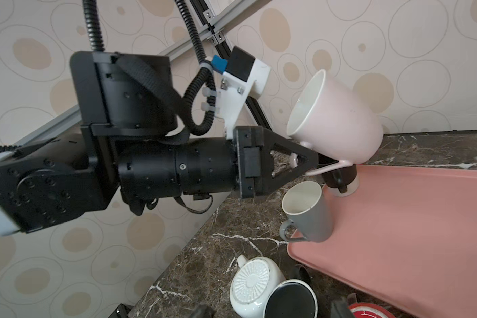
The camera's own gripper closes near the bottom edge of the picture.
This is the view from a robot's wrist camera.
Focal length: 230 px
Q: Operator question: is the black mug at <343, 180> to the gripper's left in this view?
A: Nope.
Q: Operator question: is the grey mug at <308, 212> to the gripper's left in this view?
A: Nope.
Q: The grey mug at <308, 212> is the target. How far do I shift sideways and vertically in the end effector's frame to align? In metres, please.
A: 0.065 m to the right, 0.128 m down.
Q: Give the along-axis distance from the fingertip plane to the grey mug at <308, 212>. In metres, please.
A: 0.274 m.
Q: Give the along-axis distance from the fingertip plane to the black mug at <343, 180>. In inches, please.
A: 13.5 in.
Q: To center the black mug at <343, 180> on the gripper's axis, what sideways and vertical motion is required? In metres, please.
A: 0.143 m to the right, 0.105 m down.
